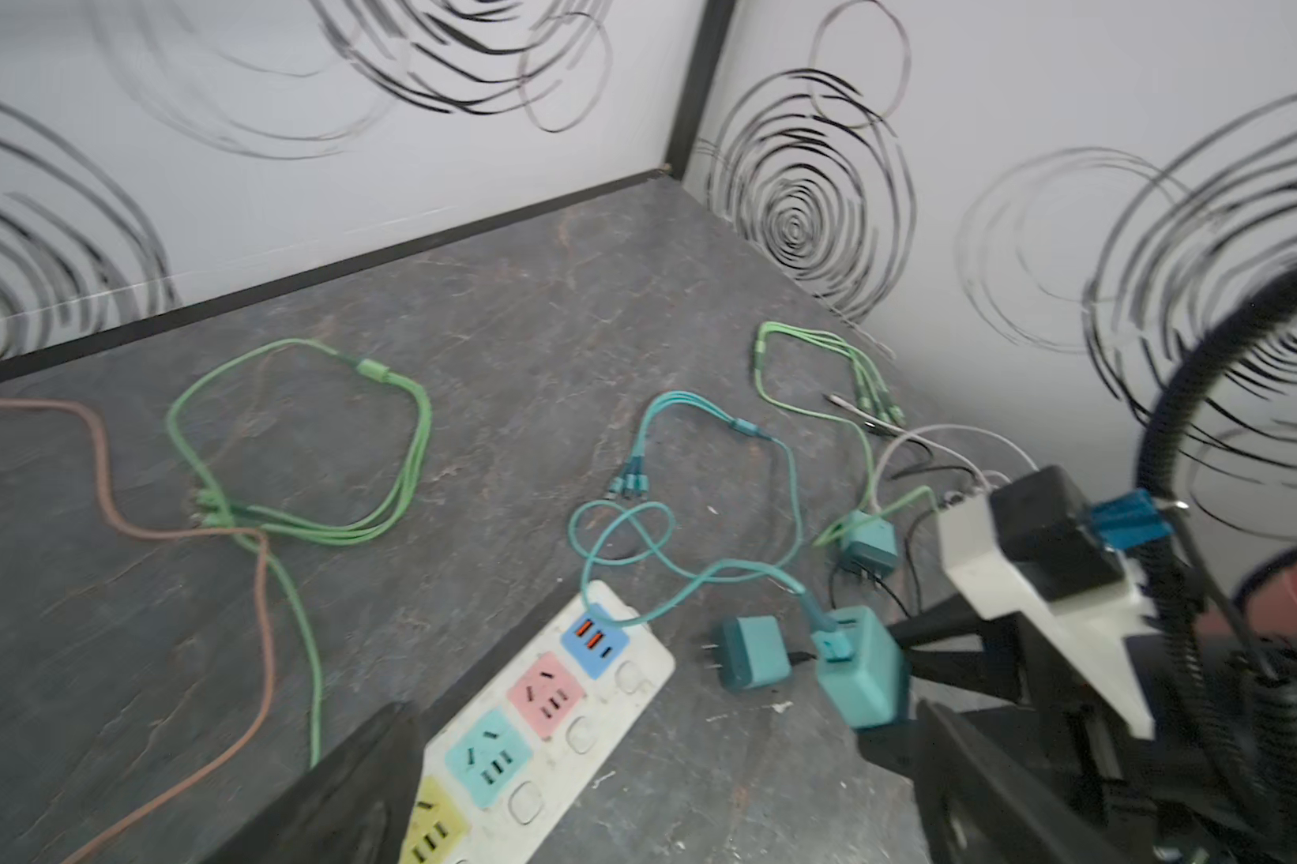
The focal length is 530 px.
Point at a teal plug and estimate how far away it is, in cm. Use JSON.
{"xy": [864, 683], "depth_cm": 24.1}
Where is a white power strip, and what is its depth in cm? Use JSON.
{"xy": [522, 749], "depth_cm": 30.1}
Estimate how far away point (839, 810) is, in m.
0.356
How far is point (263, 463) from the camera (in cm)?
38.1
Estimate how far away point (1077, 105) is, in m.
0.489
